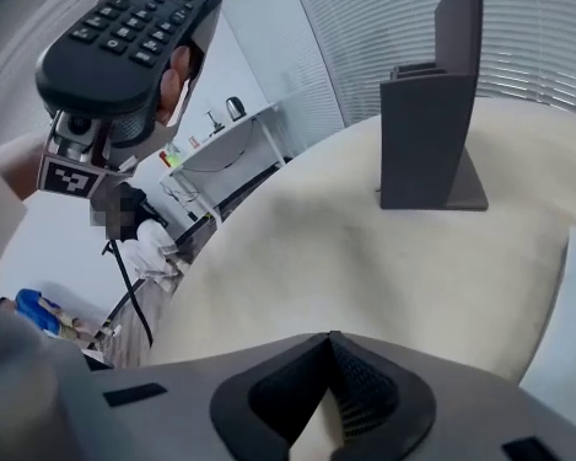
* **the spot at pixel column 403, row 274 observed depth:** 10 cm
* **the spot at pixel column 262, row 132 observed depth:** 192 cm
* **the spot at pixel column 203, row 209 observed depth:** 212 cm
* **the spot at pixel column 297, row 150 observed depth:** 188 cm
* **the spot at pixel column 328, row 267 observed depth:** 14 cm
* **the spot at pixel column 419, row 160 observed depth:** 10 cm
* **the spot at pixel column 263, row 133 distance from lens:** 194 cm
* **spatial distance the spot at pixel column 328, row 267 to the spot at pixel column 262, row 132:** 211 cm
